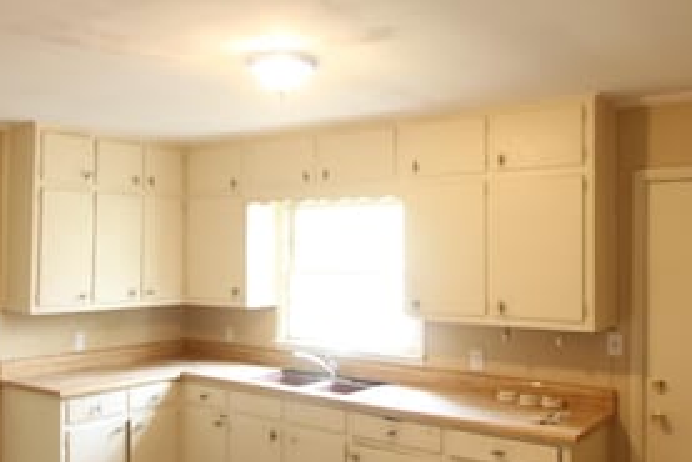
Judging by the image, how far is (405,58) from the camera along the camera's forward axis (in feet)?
9.53

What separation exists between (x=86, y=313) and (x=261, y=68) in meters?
2.71

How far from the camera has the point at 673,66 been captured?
124 inches

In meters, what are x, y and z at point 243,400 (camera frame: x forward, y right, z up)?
(4.40, -0.65, -1.05)

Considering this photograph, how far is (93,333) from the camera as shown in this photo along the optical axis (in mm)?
4762

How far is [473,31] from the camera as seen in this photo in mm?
2576

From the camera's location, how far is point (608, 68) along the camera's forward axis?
3.16 metres

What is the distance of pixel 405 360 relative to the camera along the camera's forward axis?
4.43 meters

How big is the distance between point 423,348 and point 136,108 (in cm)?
218

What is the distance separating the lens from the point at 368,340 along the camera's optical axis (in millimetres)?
4664

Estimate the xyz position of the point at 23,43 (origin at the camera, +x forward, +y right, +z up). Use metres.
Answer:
(2.57, -1.21, 0.70)

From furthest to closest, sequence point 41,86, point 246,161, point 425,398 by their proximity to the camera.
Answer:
point 246,161 → point 425,398 → point 41,86

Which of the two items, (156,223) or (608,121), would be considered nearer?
(608,121)

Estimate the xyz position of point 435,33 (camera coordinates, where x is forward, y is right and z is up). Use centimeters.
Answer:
(259, 30, 69)

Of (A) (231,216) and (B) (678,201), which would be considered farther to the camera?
(A) (231,216)

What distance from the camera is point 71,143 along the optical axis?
435 cm

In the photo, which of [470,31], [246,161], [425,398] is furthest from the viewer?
[246,161]

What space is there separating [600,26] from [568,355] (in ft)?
6.39

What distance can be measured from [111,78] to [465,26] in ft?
5.13

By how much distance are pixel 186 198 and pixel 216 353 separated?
1180mm

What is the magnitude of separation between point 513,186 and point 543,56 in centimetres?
102

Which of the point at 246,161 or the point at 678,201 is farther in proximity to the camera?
the point at 246,161

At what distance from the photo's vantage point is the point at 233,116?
4065mm
